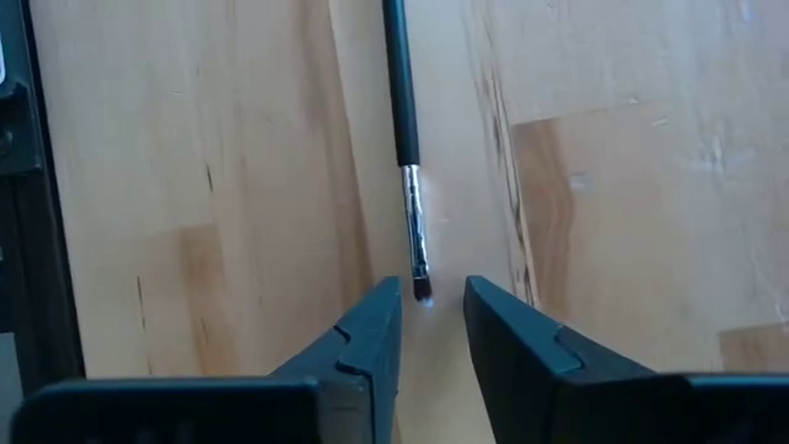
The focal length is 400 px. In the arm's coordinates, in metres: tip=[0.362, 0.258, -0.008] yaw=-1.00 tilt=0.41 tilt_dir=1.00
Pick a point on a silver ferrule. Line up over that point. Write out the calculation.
Silver ferrule: at (414, 217)
Where the gripper would land: (439, 291)
Offset right in the picture: about -0.005 m
Offset up in the picture: about 0.020 m
Picture right, in the arm's axes = (cos(yaw), sin(yaw)) = (cos(-1.00), sin(-1.00)) = (0.540, -0.841)
Picture up, in the arm's axes = (-sin(yaw), cos(yaw)) = (0.841, 0.540)
Move = offset right * picture right + offset up * picture up = -0.005 * (0.540, -0.841) + 0.020 * (0.841, 0.540) = (0.014, 0.015) m
Goal = tip + move = (0.362, 0.258) + (0.014, 0.015) = (0.376, 0.273) m
Length of the move = sqrt(0.014^2 + 0.015^2) = 0.021 m
Lined up to begin with (within 0.02 m)? 0.021 >= 0.02, so no
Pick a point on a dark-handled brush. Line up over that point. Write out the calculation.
Dark-handled brush: at (401, 80)
Where the gripper would land: (439, 291)
Offset right in the picture: about -0.010 m
Offset up in the picture: about 0.054 m
Picture right, in the arm's axes = (cos(yaw), sin(yaw)) = (cos(-1.00), sin(-1.00)) = (0.540, -0.841)
Picture up, in the arm's axes = (-sin(yaw), cos(yaw)) = (0.841, 0.540)
Move = offset right * picture right + offset up * picture up = -0.010 * (0.540, -0.841) + 0.054 * (0.841, 0.540) = (0.040, 0.038) m
Goal = tip + move = (0.362, 0.258) + (0.040, 0.038) = (0.402, 0.296) m
Length of the move = sqrt(0.040^2 + 0.038^2) = 0.055 m
Lined up to begin with (within 0.02 m)? 0.055 >= 0.02, so no
